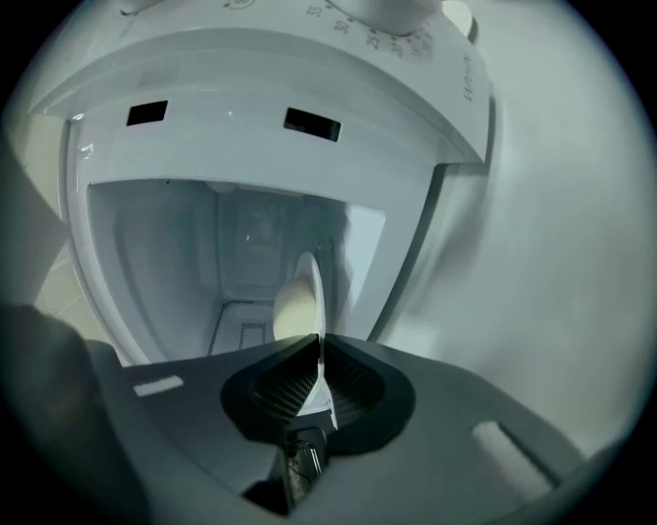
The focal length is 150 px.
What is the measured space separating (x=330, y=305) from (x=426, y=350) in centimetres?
9.3

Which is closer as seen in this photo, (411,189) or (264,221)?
(411,189)

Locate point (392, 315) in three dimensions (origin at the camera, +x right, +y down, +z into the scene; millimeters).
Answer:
(65, 55, 139)

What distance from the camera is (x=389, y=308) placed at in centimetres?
14.3

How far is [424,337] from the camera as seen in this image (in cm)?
10.5

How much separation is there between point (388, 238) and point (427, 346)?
92 millimetres

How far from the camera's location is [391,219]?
0.294 feet

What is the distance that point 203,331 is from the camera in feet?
0.76

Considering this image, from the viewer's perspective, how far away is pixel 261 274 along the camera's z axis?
377 mm

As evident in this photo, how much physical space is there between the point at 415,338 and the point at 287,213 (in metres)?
0.33

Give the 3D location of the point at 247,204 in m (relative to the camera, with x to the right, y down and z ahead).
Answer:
(-0.176, -0.124, 0.316)

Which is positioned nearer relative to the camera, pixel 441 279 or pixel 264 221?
pixel 441 279

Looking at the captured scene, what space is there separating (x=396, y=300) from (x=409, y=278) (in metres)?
0.03

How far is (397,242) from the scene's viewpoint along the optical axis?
0.10 metres

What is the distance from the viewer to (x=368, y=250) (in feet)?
0.34

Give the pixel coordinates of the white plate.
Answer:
(300,301)

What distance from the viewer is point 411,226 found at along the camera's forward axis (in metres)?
0.10
